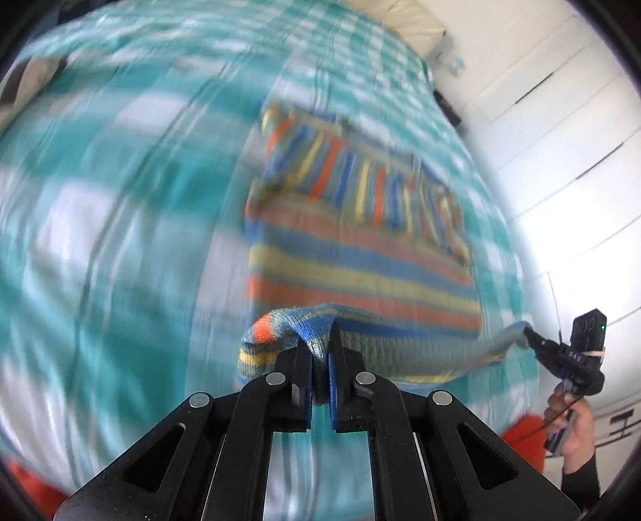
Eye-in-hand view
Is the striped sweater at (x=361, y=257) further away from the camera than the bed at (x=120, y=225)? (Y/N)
Y.

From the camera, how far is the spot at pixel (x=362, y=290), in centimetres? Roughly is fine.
The camera is 24 centimetres from the spot at pixel (x=362, y=290).

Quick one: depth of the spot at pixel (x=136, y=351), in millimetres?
129 millimetres from the camera.

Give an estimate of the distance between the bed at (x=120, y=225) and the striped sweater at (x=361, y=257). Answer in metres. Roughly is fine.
My estimate is 0.23 metres.

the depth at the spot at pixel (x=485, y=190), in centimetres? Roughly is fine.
Roughly 64 centimetres from the viewpoint.

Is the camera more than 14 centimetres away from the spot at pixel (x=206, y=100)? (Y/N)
Y.

